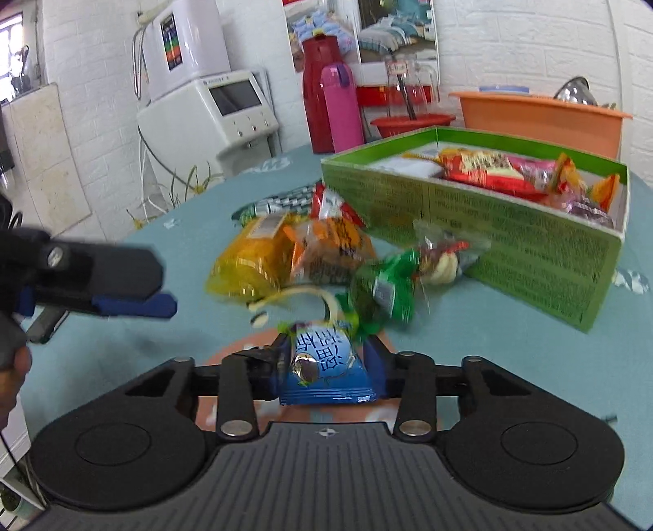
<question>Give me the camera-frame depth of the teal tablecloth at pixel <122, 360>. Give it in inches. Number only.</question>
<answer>7.6</answer>
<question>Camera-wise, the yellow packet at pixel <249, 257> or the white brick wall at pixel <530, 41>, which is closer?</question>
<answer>yellow packet</answer>
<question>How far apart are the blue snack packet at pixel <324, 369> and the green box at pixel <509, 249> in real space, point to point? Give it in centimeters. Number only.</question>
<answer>13.3</answer>
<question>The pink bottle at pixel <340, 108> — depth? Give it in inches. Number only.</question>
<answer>20.5</answer>
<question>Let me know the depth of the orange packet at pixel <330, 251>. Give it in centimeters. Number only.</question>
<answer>20.5</answer>
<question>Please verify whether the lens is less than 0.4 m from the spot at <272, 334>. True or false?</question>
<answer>True</answer>
